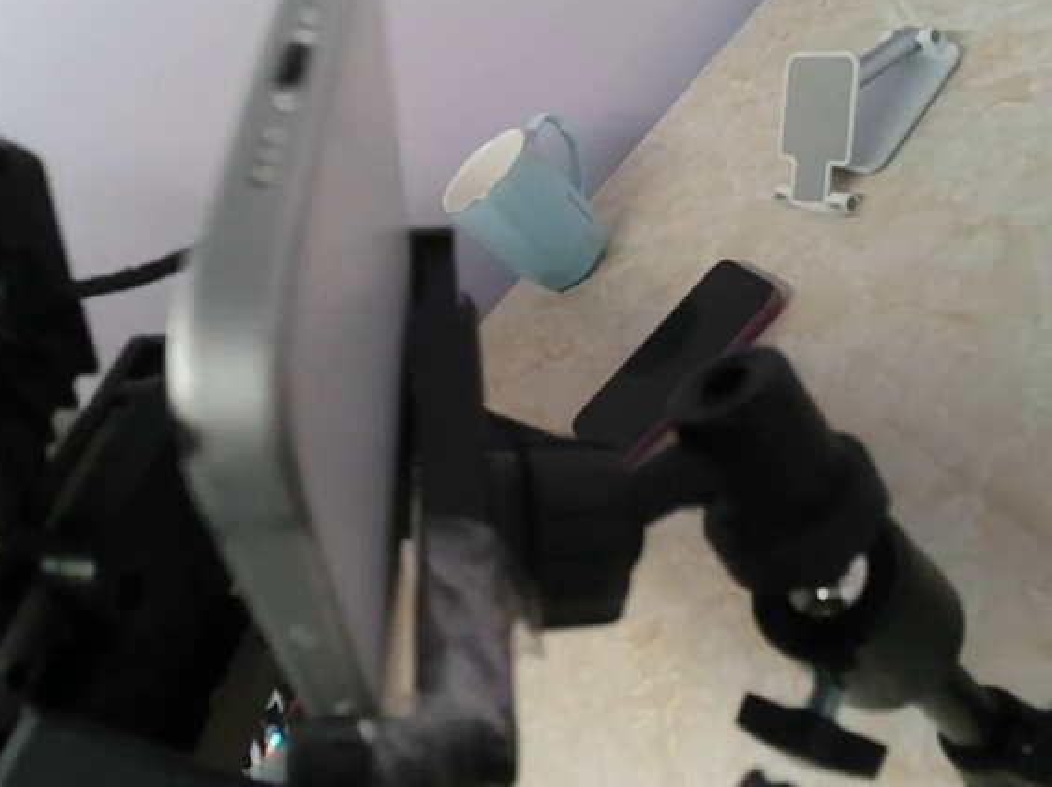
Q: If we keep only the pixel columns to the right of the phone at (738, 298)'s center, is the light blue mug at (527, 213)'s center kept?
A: No
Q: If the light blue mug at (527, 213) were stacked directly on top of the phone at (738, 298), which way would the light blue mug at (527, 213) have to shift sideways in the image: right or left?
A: Right
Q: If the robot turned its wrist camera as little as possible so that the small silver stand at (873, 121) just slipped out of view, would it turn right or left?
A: Left
